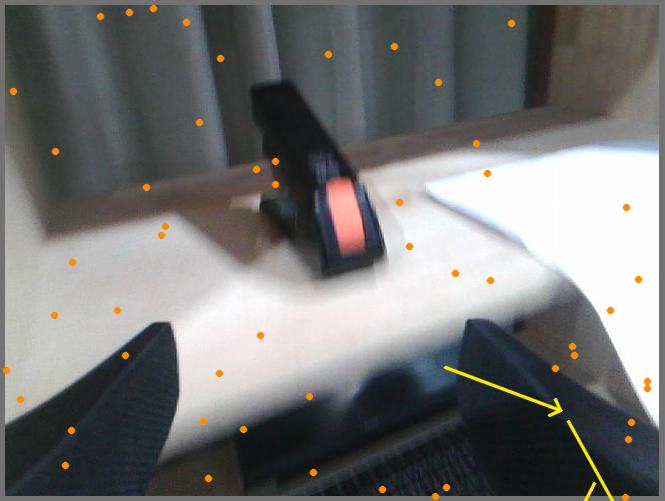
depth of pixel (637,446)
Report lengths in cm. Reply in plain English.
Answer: The estimated depth of pixel (637,446) from the camera is 7.3 cm.
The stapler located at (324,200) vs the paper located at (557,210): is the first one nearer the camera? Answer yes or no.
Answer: yes
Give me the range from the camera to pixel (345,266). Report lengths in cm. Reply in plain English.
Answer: In this image, the depth of pixel (345,266) is roughly 25.8 cm.
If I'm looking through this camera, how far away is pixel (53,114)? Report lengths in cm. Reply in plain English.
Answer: The camera's distance to pixel (53,114) comes out to 47.5 cm.
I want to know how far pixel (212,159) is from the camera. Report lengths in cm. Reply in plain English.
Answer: In this image, the depth of pixel (212,159) is roughly 57.0 cm.
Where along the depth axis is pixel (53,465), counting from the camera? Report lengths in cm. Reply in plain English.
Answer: From the viewpoint of this photo, pixel (53,465) is 7.2 cm away.
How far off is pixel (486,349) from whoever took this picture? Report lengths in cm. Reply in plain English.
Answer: Pixel (486,349) lies at roughly 11.8 cm from the camera.
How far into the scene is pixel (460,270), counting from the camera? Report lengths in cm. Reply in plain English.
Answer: The depth of pixel (460,270) is 28.8 cm.
